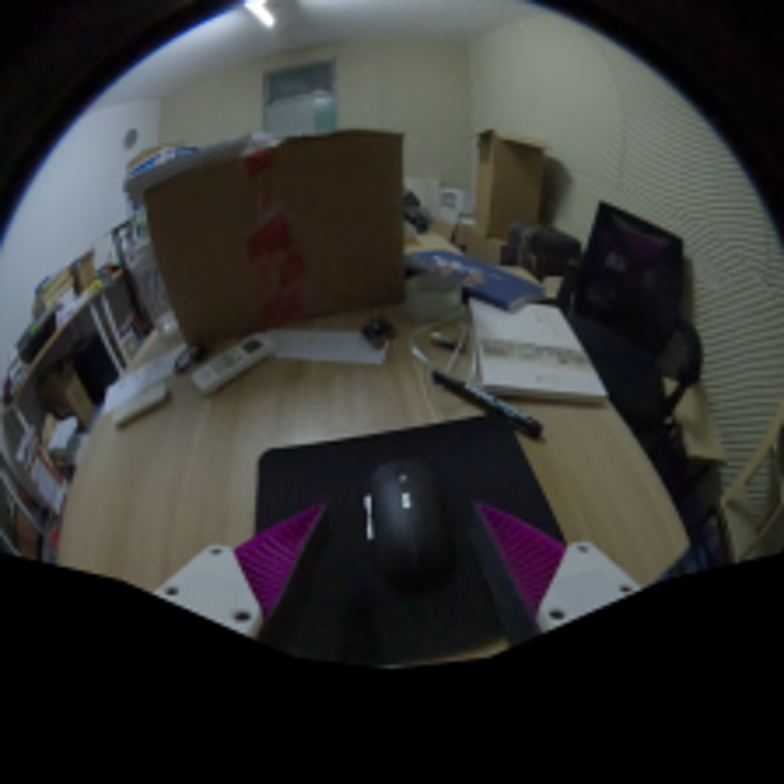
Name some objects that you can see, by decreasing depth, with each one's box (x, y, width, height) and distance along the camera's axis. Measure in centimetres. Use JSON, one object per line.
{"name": "cardboard box", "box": [455, 220, 53, 46], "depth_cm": 213.2}
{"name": "cardboard box", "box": [476, 130, 70, 108], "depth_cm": 146.5}
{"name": "blue book", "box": [406, 252, 140, 60], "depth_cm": 53.1}
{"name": "white paper sheet", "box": [270, 329, 118, 35], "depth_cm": 44.3}
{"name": "white remote control", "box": [192, 332, 84, 64], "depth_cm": 40.3}
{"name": "white book", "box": [469, 301, 137, 101], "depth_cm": 38.5}
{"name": "cardboard box", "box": [144, 133, 262, 213], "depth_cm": 37.5}
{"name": "black pen", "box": [434, 371, 108, 67], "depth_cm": 33.4}
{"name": "black computer mouse", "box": [371, 458, 81, 130], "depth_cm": 20.3}
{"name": "black mouse pad", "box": [256, 416, 308, 249], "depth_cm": 17.9}

